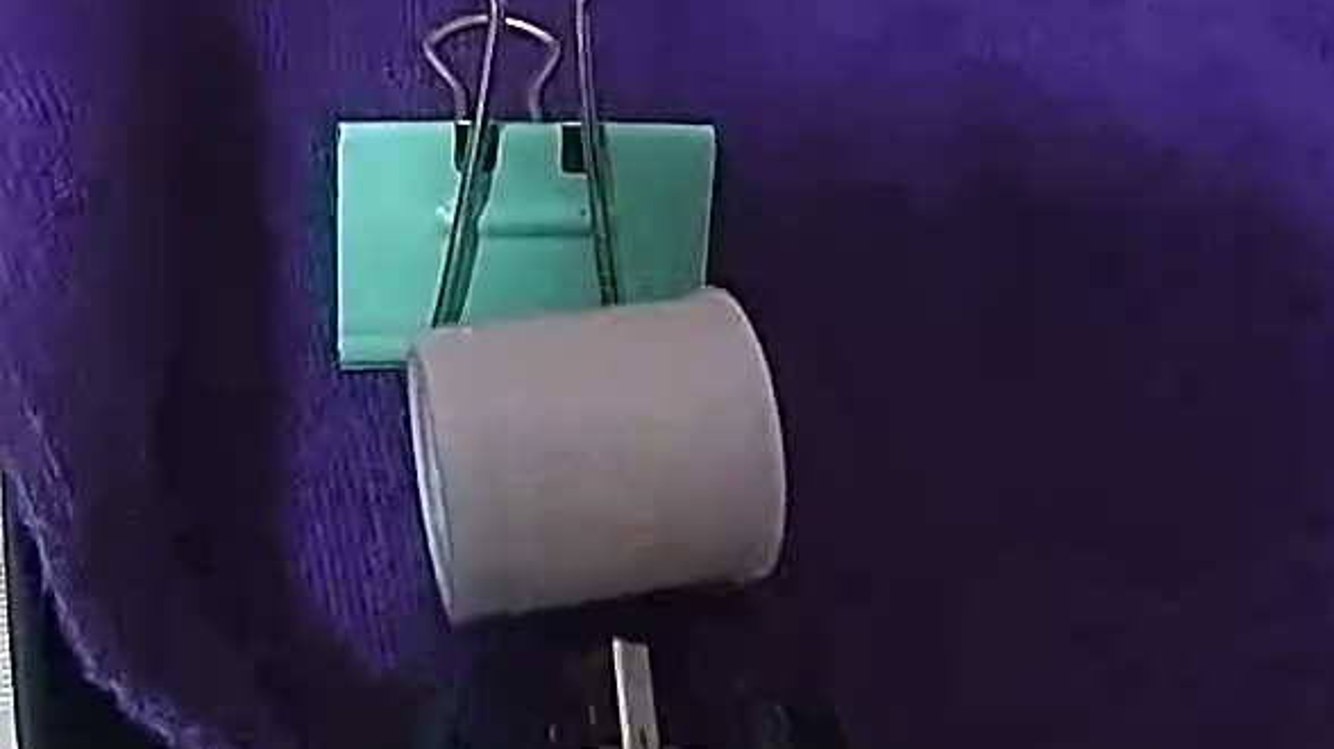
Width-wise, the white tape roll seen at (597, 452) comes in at 3.3 cm.
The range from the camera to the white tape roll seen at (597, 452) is 12.3 cm.
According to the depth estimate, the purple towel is 16.3 cm from the camera.
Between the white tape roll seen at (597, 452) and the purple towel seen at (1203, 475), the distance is 8.6 cm.
